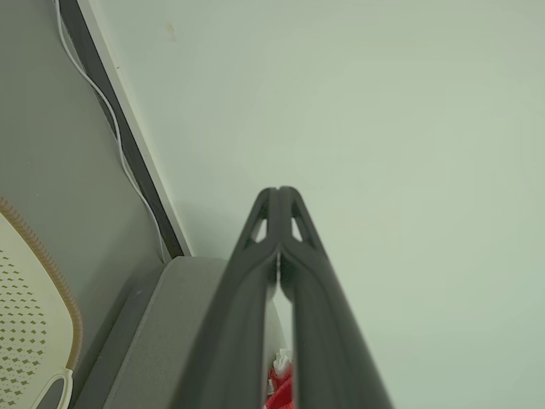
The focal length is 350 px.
Prompt: At what distance from the camera does pixel 158,277 appear (cm)?
Response: 67.6

Prompt: what is distance of pixel 292,164 to the camera
Measure in cm.
Response: 66.9

Prompt: I'd like to know the distance between pixel 206,202 and pixel 255,33. Measure in cm.
Response: 39.1

Prompt: What is the distance between pixel 158,277 and pixel 470,282, measured point to point (cm)?
Response: 70.6

